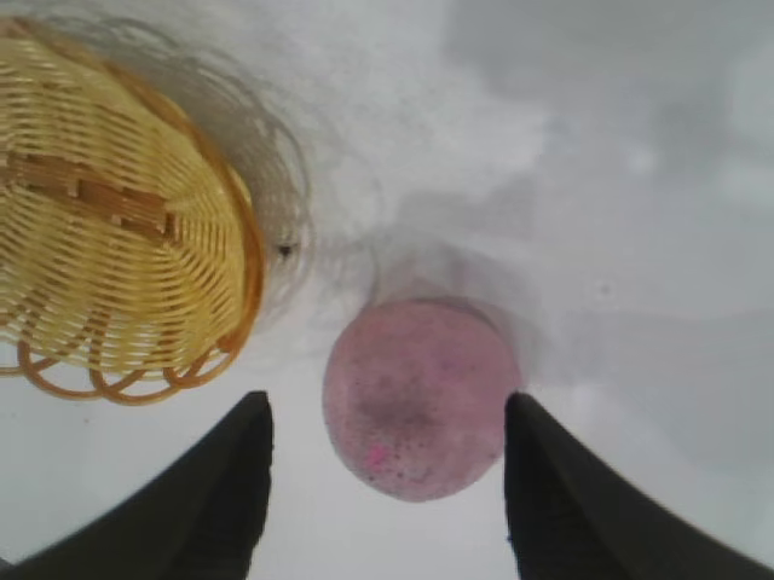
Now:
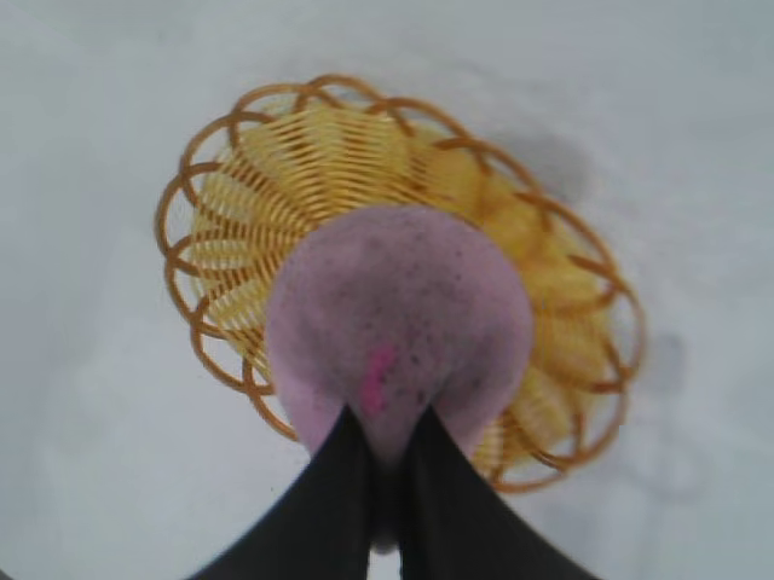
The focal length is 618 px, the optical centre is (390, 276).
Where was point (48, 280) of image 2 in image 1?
out of view
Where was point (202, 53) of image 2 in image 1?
out of view
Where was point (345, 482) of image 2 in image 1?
on the gripper
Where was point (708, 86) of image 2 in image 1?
out of view
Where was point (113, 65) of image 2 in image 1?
out of view
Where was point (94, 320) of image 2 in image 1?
out of view
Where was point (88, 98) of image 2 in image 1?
out of view
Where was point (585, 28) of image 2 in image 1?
out of view
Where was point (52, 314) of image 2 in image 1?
out of view
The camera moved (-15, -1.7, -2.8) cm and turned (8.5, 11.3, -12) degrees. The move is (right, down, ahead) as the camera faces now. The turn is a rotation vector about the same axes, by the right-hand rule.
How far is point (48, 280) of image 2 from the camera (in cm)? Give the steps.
In image 1: out of view, so can't triangulate
Depth by eye ≈ 29.1 cm
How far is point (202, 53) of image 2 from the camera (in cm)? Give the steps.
In image 1: out of view, so can't triangulate
Depth by eye ≈ 27.3 cm
